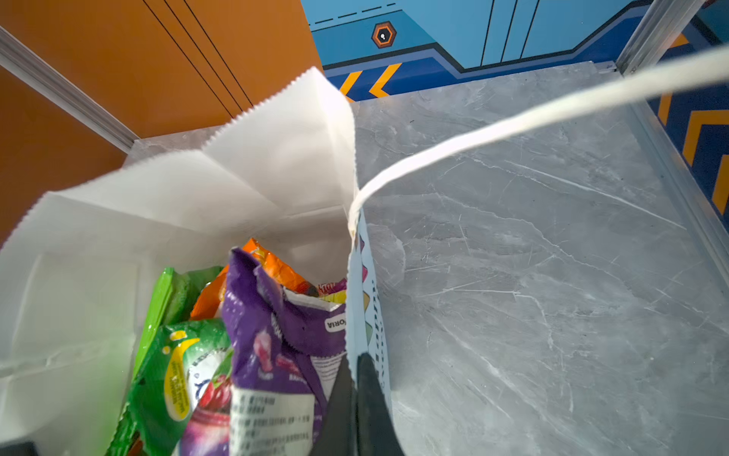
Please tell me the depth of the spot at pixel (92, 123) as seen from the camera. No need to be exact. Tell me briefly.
Close to 66 cm.
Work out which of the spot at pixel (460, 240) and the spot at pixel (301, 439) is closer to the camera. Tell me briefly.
Closer: the spot at pixel (301, 439)
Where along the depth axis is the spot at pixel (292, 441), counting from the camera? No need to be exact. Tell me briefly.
Roughly 9 cm from the viewpoint.
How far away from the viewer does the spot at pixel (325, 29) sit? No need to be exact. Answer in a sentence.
That's 48 cm.
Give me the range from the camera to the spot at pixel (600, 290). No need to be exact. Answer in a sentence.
I'd say 33 cm.
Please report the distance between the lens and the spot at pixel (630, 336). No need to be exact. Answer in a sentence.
The spot at pixel (630, 336) sits about 30 cm away.
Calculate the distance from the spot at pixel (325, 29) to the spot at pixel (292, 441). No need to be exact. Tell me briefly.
Just about 57 cm.
